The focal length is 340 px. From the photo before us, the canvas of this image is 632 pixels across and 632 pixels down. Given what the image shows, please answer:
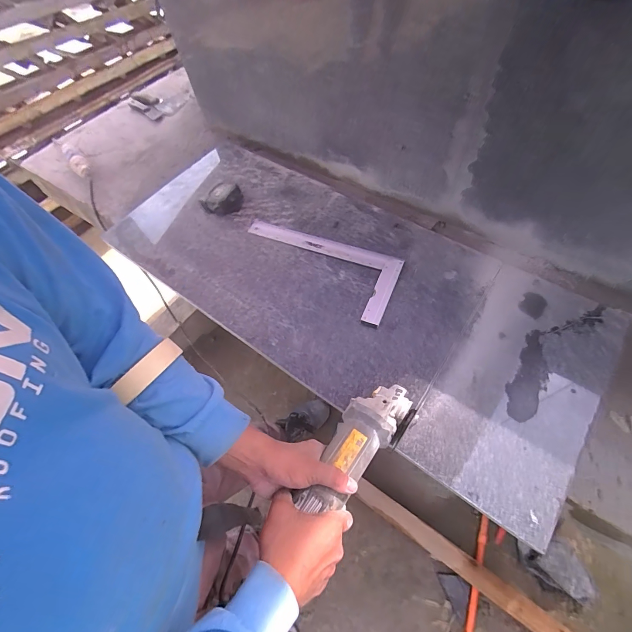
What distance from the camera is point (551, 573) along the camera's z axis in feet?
3.156

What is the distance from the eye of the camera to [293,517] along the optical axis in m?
0.368

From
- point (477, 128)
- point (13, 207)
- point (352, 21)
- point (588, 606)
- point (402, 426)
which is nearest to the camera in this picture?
point (13, 207)

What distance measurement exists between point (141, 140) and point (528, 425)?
1294mm

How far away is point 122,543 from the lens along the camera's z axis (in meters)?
0.240

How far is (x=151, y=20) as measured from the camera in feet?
6.300

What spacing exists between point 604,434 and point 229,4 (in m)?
1.146

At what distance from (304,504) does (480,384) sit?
1.137 ft

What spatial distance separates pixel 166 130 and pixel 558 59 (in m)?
1.072

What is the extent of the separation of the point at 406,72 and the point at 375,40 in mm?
97

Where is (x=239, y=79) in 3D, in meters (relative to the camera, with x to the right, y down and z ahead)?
(-0.184, -0.569, 0.825)

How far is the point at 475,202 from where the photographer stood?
2.319 feet

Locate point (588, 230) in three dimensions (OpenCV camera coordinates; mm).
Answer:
(524, -163, 633)

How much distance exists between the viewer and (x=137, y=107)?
1182 mm

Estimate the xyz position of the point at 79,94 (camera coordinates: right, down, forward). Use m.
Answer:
(-1.288, -1.204, 1.896)

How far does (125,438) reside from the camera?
28.2cm

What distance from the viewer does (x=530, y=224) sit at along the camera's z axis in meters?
0.678

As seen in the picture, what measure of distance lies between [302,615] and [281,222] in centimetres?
115.5

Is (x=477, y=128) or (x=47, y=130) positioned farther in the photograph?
(x=47, y=130)

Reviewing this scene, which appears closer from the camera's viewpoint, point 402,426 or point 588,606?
point 402,426

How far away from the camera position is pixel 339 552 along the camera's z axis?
0.366m

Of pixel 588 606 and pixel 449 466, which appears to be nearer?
pixel 449 466

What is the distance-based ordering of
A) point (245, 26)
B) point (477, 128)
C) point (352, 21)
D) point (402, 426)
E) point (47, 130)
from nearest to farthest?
1. point (402, 426)
2. point (477, 128)
3. point (352, 21)
4. point (245, 26)
5. point (47, 130)
